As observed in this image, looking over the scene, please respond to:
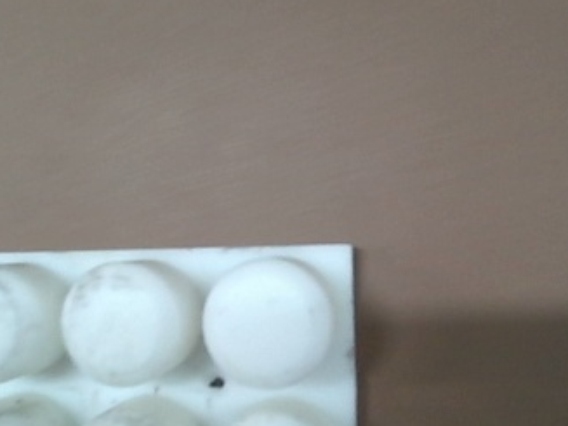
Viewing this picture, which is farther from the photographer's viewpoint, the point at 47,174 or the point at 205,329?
the point at 47,174

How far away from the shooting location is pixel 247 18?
160 millimetres

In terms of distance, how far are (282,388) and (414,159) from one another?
0.058 meters

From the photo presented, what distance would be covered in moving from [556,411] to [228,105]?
100 millimetres

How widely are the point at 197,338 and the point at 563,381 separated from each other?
0.262 ft

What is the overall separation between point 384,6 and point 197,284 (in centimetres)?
7.6

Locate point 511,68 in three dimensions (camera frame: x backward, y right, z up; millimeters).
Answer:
(-147, 49, 31)

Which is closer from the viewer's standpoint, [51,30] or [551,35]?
[551,35]

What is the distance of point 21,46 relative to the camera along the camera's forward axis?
0.560 ft

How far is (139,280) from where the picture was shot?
140mm

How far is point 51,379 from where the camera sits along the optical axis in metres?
0.157

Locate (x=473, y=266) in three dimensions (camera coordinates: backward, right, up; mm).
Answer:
(-146, 41, -12)

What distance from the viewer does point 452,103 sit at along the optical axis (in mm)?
149

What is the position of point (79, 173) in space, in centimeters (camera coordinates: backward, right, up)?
(-16.6, -5.0, 1.0)

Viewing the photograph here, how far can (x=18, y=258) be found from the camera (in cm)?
16.7

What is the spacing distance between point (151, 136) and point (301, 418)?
0.075 m

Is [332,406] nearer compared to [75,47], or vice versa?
[332,406]

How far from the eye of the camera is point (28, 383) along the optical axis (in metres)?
0.158

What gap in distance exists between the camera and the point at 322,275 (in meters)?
0.149

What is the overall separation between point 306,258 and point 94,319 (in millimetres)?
47

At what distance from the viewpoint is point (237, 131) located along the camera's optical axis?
15.9 cm
